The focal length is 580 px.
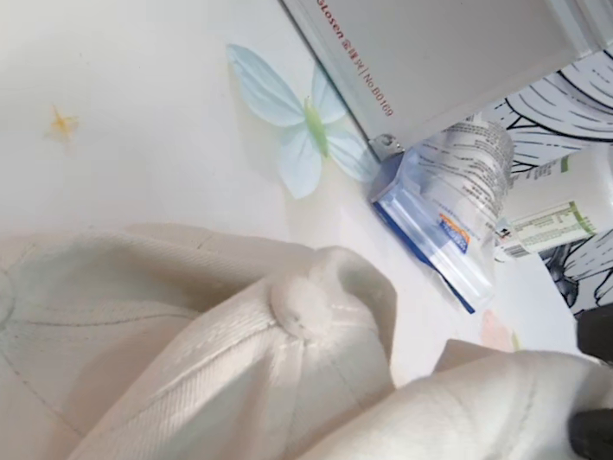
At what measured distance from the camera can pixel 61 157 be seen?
8.55 inches

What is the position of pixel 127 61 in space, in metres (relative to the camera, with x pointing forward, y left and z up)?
(0.259, 0.082, 0.071)

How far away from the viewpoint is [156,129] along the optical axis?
0.848ft

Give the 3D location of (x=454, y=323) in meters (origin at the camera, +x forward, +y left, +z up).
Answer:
(0.391, -0.088, -0.057)

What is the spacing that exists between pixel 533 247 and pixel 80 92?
0.314m

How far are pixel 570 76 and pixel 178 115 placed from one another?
36.5cm

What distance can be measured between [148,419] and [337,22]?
286 mm

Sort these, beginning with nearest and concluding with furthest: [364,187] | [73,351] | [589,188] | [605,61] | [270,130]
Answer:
[73,351], [270,130], [364,187], [589,188], [605,61]

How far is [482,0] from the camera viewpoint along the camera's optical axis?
0.316 metres

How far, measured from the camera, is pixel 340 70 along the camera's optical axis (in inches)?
14.34

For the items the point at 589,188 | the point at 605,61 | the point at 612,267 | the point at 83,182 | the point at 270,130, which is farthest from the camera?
the point at 612,267

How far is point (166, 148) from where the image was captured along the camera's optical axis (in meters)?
0.259

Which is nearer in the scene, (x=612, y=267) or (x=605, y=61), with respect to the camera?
(x=605, y=61)

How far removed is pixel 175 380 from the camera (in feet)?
0.372

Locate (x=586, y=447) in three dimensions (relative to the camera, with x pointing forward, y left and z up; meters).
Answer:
(0.169, -0.071, -0.054)

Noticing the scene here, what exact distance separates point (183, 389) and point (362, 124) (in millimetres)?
283

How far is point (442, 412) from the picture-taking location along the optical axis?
135 mm

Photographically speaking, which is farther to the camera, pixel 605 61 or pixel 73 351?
pixel 605 61

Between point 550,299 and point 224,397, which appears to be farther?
point 550,299

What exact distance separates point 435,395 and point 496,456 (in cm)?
2.1

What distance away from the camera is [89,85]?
239mm

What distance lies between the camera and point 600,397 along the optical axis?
18.1 cm

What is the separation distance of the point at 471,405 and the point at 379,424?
1.20 inches
